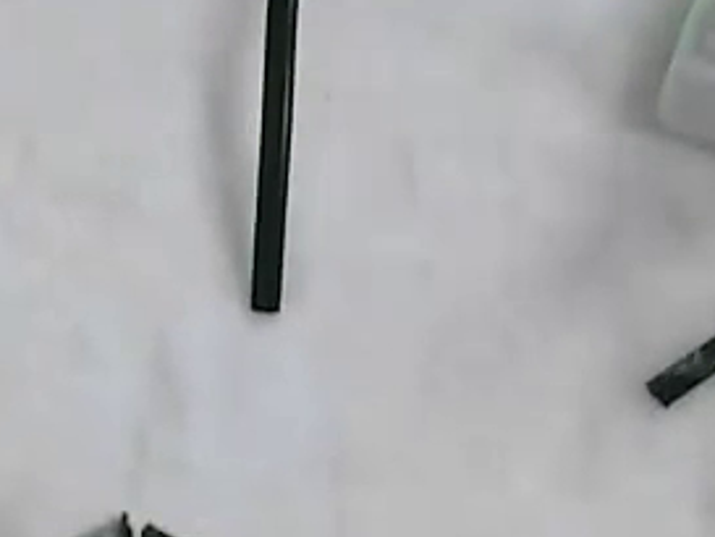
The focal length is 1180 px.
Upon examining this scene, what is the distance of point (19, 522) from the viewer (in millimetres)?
187

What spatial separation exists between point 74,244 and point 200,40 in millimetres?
45

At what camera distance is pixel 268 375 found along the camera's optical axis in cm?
19.4

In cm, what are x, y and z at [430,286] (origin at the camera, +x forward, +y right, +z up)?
(19.8, 1.2, -0.3)

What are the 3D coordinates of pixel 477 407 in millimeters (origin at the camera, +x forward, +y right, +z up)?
(190, 19, -22)

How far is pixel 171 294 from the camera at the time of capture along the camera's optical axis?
0.201 metres

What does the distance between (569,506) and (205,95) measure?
0.095 meters

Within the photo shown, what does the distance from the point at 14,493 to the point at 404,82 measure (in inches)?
3.85

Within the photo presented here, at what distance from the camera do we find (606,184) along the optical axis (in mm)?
203

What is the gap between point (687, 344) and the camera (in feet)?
0.628

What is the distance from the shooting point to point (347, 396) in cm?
19.2

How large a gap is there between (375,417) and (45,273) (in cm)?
6.4

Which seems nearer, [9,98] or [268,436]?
[268,436]

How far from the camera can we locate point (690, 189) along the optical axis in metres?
0.201

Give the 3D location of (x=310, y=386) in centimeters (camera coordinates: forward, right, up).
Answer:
(19.3, -0.8, -1.9)

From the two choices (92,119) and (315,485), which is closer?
(315,485)

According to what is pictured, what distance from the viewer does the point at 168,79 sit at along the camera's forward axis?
217 millimetres

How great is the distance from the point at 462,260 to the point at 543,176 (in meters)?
0.020

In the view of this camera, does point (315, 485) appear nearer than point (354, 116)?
Yes

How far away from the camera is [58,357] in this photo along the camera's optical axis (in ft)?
0.649

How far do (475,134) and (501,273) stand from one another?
0.026 metres
